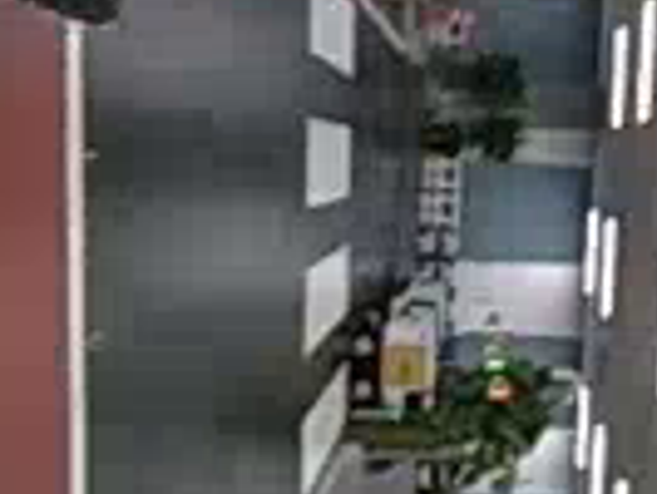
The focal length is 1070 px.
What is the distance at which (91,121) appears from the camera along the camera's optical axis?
10.802 feet

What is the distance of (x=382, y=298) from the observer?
1124.7 cm

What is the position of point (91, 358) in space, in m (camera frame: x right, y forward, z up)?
(-0.674, 3.338, -0.332)

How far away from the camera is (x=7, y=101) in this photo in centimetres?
287.2

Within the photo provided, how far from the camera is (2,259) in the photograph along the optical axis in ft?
9.603

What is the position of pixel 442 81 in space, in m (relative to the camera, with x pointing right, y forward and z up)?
(1.475, 13.684, 2.095)

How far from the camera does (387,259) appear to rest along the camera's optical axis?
37.481 ft

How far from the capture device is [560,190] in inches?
533.42

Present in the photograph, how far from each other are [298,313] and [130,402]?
9.650 feet

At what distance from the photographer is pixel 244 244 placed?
5.214 metres

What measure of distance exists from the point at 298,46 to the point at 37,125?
3.521 m

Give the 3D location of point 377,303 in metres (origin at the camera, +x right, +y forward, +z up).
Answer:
(0.515, 10.588, -0.559)

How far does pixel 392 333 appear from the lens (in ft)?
28.993

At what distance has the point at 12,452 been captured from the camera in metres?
3.035
